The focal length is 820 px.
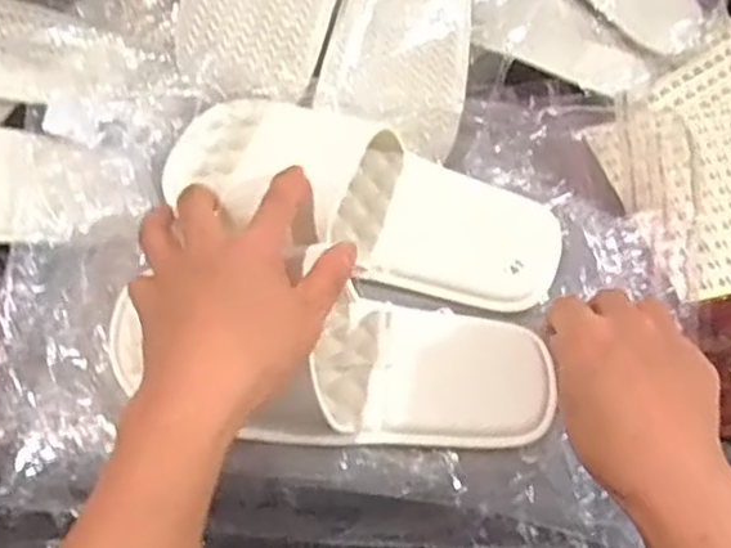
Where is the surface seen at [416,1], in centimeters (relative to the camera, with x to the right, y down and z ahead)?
(3.4, -18.4, 55.6)

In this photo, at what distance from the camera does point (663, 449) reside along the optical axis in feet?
1.22

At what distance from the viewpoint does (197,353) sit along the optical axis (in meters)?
0.37

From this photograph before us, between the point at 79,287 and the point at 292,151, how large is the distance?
15.0 cm

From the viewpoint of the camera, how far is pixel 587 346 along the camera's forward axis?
41.5cm

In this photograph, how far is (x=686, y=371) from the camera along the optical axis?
0.41 meters

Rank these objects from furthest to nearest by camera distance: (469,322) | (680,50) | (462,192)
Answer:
(680,50), (462,192), (469,322)

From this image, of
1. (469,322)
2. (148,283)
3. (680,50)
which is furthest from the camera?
(680,50)

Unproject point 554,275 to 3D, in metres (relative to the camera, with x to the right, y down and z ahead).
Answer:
(0.118, 0.001, 0.517)

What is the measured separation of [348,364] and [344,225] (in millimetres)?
101

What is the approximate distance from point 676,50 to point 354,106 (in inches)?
10.60

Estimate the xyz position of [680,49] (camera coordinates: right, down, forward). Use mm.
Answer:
(244, -174, 641)

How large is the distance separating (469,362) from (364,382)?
0.199 feet

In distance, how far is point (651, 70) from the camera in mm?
640

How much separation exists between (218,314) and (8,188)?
0.646 ft

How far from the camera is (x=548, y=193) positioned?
1.830ft

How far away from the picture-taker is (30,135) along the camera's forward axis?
0.50 m

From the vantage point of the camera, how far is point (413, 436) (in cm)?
44.9

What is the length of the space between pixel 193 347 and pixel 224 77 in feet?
0.80

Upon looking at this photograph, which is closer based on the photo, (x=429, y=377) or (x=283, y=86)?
(x=429, y=377)

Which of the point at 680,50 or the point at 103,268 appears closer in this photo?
the point at 103,268

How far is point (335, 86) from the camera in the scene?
55.2 cm

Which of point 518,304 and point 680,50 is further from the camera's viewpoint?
point 680,50
